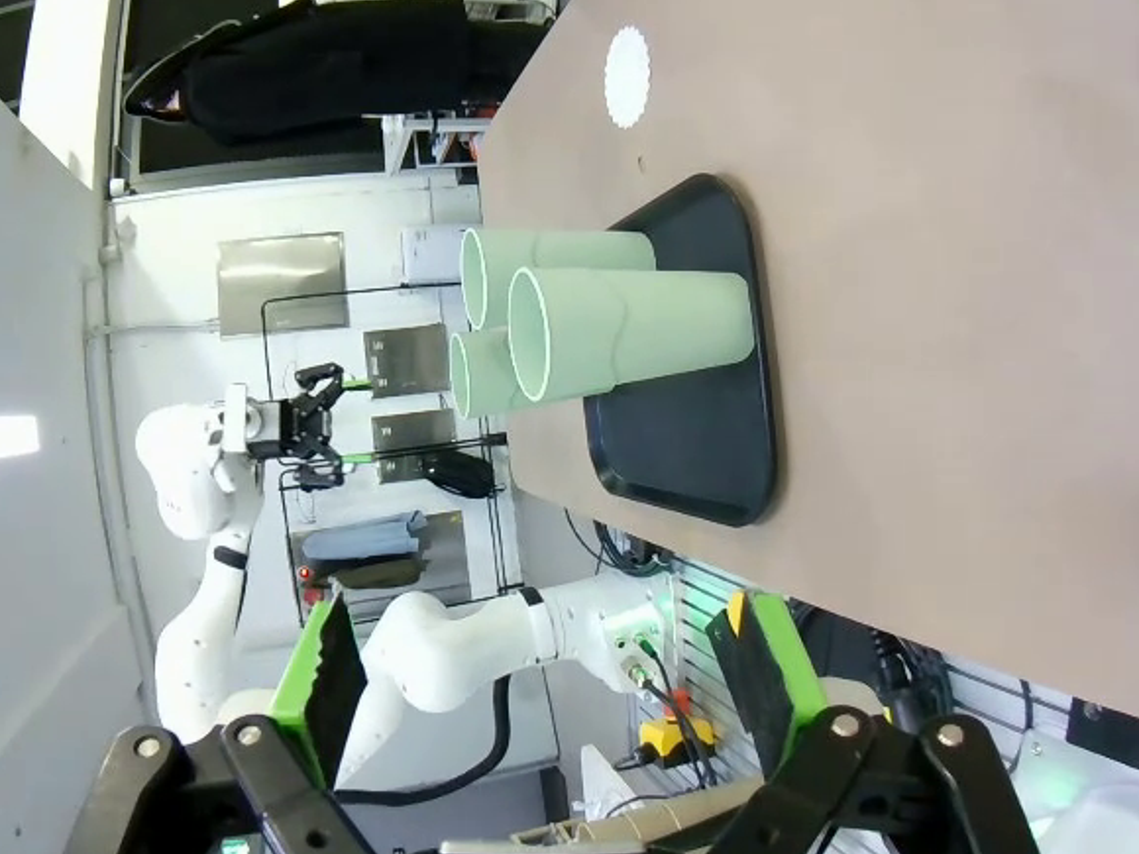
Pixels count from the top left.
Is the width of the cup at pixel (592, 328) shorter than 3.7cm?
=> No
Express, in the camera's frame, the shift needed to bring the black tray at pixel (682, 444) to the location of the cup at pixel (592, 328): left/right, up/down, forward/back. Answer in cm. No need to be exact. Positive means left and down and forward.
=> [+9, -8, -18]
